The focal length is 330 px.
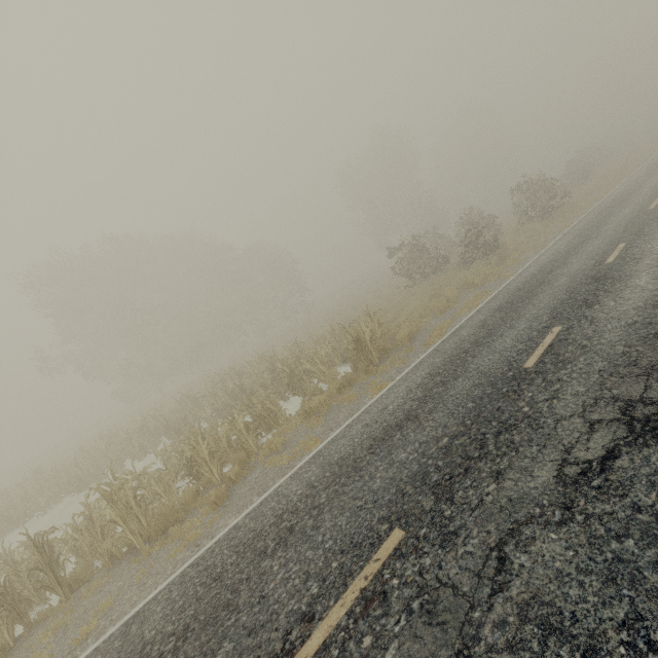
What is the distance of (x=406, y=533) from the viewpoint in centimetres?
418

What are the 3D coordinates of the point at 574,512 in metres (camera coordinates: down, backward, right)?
(1.92, -3.44, 2.56)

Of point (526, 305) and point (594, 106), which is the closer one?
point (526, 305)

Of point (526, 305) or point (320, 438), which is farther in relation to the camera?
point (526, 305)

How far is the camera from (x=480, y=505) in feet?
13.3

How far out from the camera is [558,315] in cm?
789

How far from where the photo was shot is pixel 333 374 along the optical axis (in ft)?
39.1

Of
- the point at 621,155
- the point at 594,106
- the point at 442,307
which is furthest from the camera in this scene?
the point at 594,106

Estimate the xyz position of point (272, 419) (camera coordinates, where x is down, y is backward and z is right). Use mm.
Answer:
(3209, -11602, -1976)

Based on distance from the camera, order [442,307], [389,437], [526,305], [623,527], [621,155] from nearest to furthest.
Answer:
[623,527]
[389,437]
[526,305]
[442,307]
[621,155]

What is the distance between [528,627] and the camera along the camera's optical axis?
275 cm

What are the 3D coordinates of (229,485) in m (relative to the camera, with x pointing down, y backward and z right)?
(4.10, -8.61, -2.60)

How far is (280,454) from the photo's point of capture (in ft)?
29.2

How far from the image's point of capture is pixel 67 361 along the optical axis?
102ft

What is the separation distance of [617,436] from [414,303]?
13918 millimetres

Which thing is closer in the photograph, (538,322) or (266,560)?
(266,560)

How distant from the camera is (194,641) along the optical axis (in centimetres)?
425

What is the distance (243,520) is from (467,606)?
465 cm

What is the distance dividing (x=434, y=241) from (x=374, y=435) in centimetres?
2737
